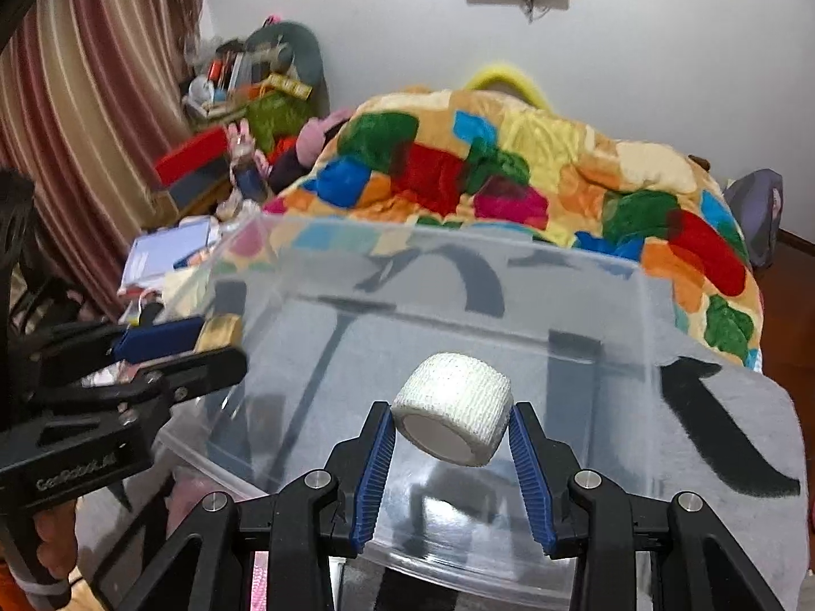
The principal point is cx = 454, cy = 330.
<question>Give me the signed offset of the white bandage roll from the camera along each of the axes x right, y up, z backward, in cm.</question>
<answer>(0.2, -2.3, -10.4)</answer>
